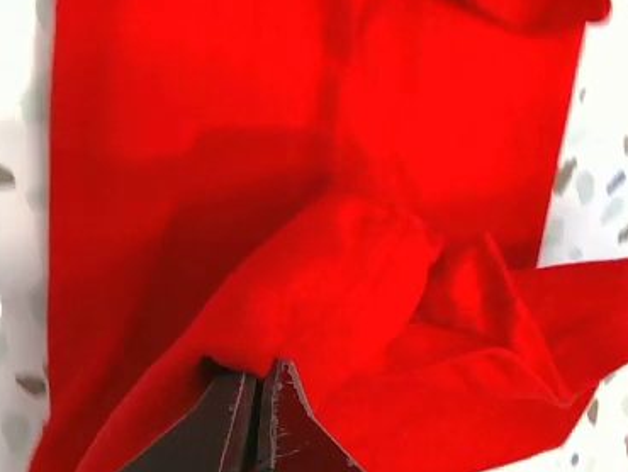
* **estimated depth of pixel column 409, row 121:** 0.257 m.
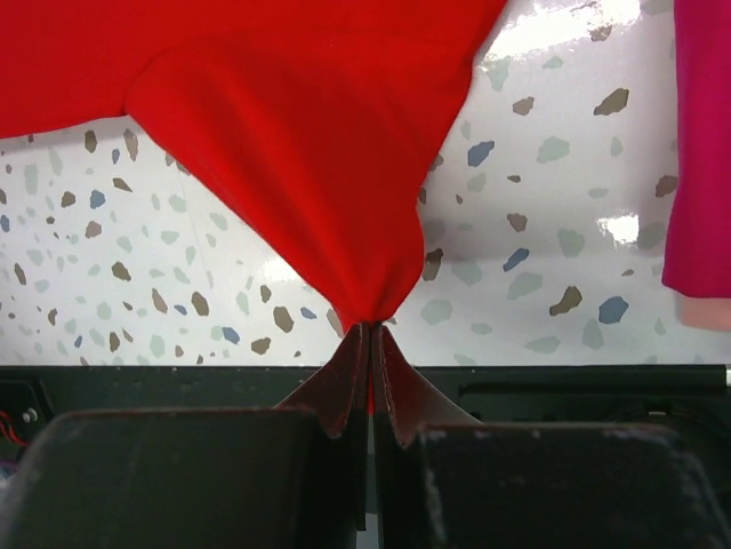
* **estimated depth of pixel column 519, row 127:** 0.216 m.
